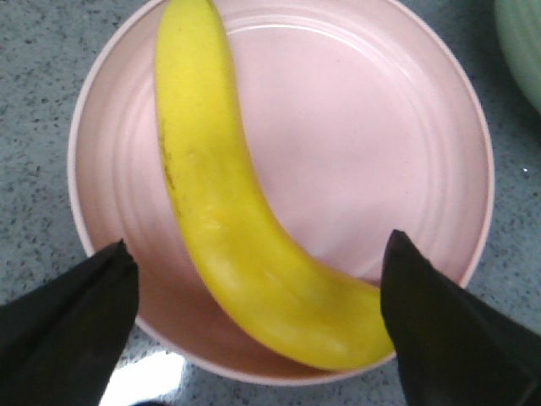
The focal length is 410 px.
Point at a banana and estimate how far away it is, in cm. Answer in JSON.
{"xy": [307, 310], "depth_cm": 15.4}
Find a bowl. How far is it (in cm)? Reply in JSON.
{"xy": [368, 139], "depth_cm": 22.6}
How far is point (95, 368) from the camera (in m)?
0.085
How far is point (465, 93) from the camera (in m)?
0.217
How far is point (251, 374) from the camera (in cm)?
17.3
